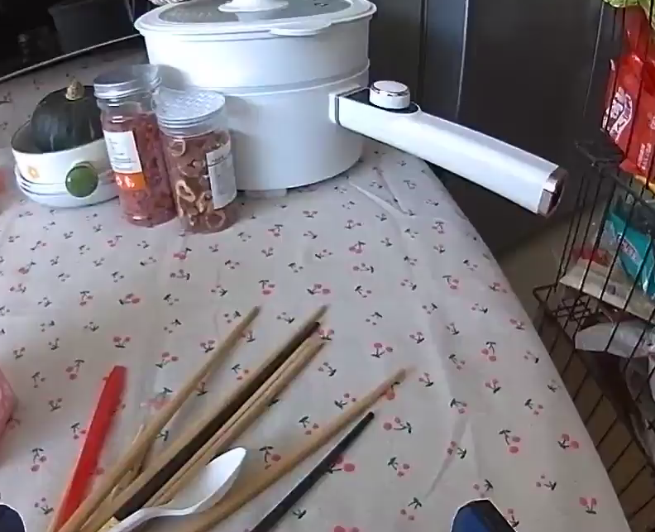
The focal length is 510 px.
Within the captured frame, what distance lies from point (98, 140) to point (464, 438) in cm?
40.9

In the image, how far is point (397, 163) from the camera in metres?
0.563

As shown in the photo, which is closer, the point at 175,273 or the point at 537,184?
the point at 537,184

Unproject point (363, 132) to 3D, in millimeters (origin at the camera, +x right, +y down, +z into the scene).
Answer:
(34, -119, 446)

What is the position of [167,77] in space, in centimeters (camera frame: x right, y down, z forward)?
(-13.7, -17.7, 42.7)

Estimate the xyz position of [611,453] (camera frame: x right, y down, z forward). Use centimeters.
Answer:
(31.0, 17.8, 45.4)

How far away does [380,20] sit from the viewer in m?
0.661

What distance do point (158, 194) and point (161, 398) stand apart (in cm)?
21.3

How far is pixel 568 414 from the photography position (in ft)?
1.008

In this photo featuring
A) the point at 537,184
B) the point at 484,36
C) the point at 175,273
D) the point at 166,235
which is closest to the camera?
the point at 537,184

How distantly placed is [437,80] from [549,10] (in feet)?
0.799

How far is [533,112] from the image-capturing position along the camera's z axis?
75.1 centimetres

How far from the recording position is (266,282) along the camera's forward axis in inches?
15.88

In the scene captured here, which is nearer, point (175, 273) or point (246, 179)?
point (175, 273)

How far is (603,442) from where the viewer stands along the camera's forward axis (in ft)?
1.526

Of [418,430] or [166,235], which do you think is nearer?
[418,430]

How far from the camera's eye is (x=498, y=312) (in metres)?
0.385

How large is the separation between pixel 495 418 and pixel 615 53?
90.4 centimetres

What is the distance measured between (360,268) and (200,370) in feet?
0.536

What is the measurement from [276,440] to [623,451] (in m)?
0.366

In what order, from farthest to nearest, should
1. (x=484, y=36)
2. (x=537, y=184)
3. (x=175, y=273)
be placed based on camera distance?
1. (x=484, y=36)
2. (x=175, y=273)
3. (x=537, y=184)

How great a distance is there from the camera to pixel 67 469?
26.3cm

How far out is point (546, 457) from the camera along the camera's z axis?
281 millimetres
